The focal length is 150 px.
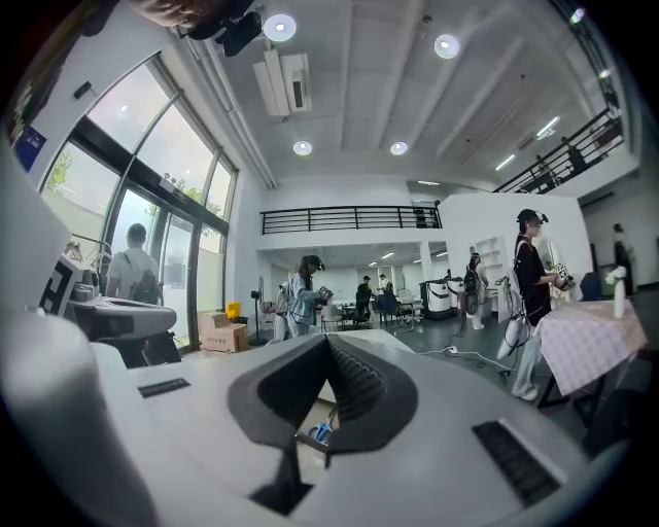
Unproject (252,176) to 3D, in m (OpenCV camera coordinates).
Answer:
(-2.274, -2.409, 3.864)

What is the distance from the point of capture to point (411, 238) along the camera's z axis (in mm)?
4366

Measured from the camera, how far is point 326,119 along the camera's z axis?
3.328 m

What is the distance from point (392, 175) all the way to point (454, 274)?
3.691m

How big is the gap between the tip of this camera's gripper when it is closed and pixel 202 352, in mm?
3173

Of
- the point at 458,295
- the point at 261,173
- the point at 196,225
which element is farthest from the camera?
the point at 261,173

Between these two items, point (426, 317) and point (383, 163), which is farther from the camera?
point (383, 163)

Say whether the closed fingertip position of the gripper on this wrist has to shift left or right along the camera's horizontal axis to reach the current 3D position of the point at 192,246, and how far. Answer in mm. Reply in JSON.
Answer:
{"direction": "left", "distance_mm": 2517}

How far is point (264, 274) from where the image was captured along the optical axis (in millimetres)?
4596

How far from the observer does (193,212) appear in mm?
2159

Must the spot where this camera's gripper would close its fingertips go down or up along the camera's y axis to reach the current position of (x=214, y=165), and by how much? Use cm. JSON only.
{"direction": "up", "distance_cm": 214.6}

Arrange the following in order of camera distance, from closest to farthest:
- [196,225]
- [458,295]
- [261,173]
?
[196,225], [458,295], [261,173]

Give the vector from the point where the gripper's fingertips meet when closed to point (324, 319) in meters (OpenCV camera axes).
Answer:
(-0.136, 1.299, 3.209)

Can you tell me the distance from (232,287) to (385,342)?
10.969ft

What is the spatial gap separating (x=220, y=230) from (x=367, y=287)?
3542 mm

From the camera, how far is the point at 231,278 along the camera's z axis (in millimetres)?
3096

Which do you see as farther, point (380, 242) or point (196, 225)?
point (380, 242)

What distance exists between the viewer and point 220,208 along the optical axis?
312.0cm

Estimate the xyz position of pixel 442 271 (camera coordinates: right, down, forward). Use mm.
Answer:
(3735, 396, 4518)

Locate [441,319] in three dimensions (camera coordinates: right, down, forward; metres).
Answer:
(2.830, 1.550, 3.319)

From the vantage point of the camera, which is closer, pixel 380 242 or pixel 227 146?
pixel 227 146

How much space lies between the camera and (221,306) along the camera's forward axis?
2975mm

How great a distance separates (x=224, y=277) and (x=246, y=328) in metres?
1.354

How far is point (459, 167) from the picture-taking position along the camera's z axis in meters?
4.267

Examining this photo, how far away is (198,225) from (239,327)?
6.708 feet

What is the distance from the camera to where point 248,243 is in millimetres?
3791

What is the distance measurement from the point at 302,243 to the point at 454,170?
239.85 inches
